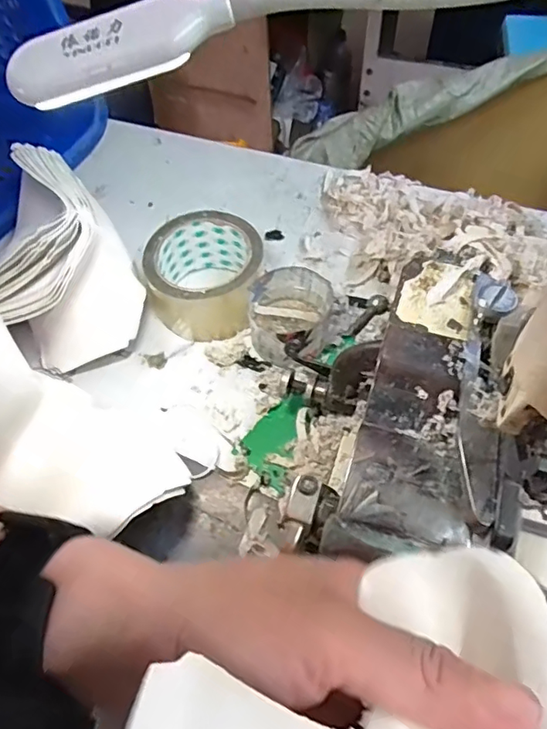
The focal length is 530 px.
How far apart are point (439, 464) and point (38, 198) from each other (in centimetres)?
46.7

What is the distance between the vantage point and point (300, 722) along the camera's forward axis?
129mm

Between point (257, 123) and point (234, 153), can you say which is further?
point (257, 123)

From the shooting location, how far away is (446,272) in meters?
0.32

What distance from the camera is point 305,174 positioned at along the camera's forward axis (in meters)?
0.58

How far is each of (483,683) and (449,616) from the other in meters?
0.03

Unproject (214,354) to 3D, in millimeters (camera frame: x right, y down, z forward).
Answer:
(-51, -8, 456)

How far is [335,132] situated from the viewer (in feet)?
2.78

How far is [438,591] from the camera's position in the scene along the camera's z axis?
17.9 centimetres

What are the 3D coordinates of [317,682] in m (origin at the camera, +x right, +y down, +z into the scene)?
(0.012, 0.085, 0.142)

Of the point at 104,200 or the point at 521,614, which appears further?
the point at 104,200

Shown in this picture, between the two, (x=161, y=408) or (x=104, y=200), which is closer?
(x=161, y=408)

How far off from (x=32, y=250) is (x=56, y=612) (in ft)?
0.96

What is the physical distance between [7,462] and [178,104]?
1.55 m

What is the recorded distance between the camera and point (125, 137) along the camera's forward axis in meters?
0.61

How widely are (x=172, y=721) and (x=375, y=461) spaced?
0.532ft

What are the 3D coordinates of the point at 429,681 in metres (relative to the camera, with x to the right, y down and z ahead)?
(0.041, 0.082, 0.138)

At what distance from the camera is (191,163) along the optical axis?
59.9cm

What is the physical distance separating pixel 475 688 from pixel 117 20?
24.0 centimetres

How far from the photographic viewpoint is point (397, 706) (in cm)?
13.9

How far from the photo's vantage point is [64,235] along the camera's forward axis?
1.284 feet

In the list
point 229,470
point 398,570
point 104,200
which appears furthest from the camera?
point 104,200

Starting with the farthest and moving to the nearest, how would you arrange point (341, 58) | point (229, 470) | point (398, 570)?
point (341, 58) → point (229, 470) → point (398, 570)
